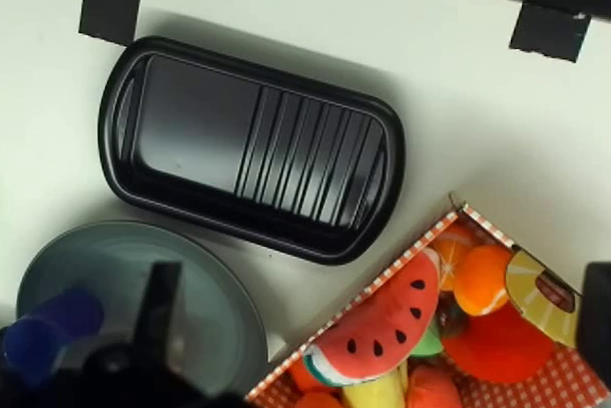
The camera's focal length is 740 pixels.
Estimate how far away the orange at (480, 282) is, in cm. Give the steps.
Physical size ~ 5.3 cm
Opposite edges: (478, 316), (483, 245)
Size in the image = sqrt((483 - 478)**2 + (316 - 245)**2) = 71 px
Depth = focal length * physical size / size in the image = 740 * 5.3 / 71 = 55.2 cm
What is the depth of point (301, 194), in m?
0.65
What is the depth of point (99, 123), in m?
0.64
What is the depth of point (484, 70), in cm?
57.0
